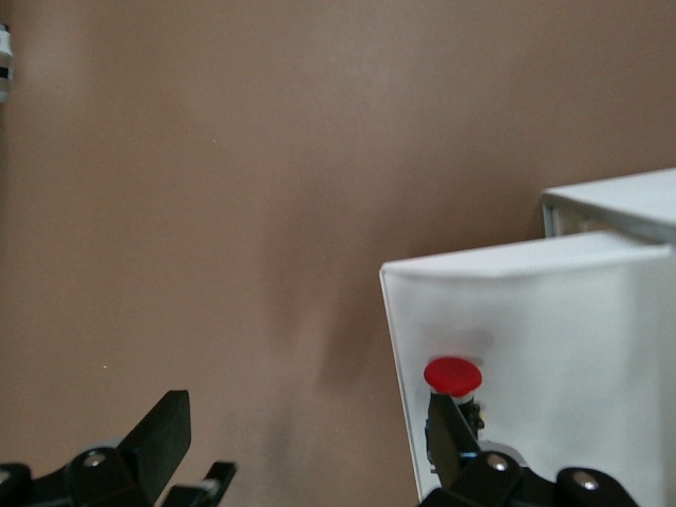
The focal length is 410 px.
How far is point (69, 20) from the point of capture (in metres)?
0.416

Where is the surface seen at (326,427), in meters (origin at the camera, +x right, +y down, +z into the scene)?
(-0.017, 0.212, 0.501)

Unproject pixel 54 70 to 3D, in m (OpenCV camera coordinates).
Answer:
(-0.305, -0.197, 0.431)

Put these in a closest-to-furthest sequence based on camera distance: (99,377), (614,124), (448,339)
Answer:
(448,339)
(614,124)
(99,377)

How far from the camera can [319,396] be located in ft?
1.611

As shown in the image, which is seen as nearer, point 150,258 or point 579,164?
point 579,164

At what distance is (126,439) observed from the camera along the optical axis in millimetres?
116

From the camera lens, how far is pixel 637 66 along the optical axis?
14.11 inches

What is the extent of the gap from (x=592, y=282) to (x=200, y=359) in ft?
1.419

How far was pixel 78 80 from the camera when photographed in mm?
431

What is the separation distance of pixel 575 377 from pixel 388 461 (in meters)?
0.312

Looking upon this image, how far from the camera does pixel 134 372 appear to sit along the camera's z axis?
1.712 feet

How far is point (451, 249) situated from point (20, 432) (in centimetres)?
64.4

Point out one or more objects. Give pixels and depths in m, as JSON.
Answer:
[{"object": "white tray", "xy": [549, 338], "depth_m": 0.253}]

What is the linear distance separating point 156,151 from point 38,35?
0.544 ft

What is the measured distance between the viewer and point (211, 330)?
48.9 cm

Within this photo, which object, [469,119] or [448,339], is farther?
[469,119]

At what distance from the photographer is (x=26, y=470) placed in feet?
0.354
